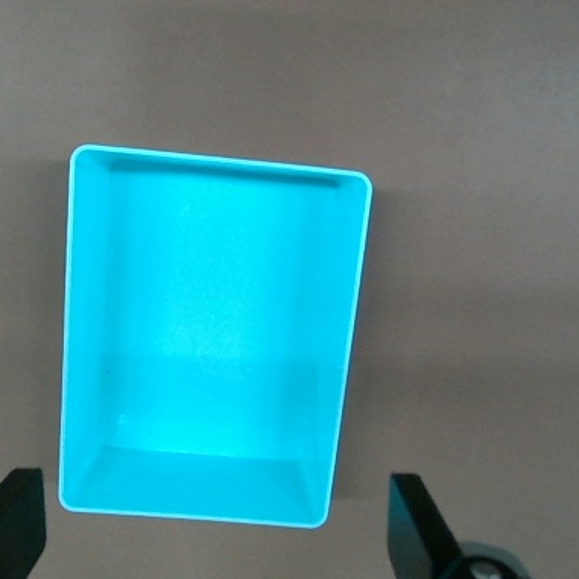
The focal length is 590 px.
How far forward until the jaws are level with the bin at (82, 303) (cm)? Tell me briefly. About 34.4cm along the axis.
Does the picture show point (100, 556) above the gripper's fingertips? No.
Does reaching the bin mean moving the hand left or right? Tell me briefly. Should be left.
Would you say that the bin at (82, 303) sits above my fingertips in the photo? Yes.
